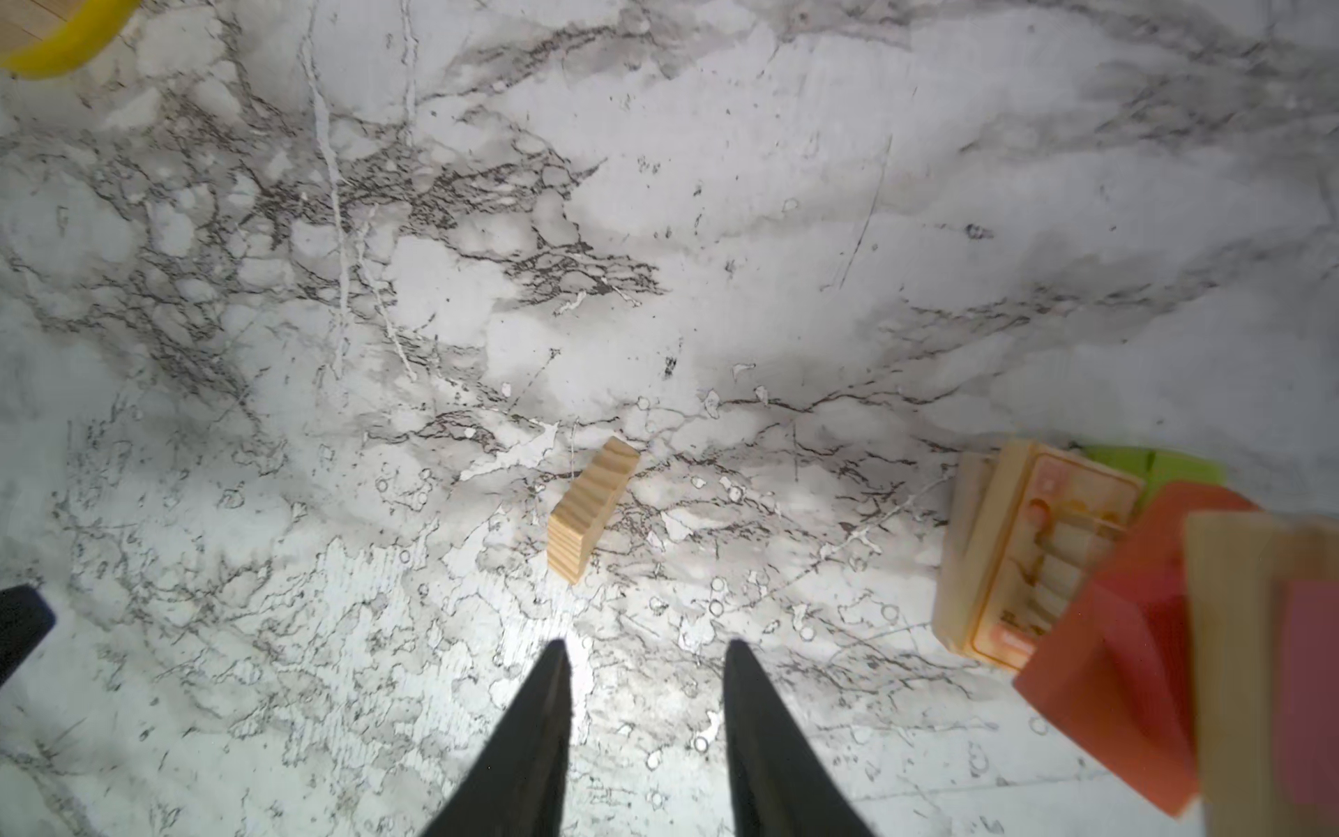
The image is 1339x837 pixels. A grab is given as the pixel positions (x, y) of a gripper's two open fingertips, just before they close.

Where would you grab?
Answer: [[545, 493], [628, 545]]

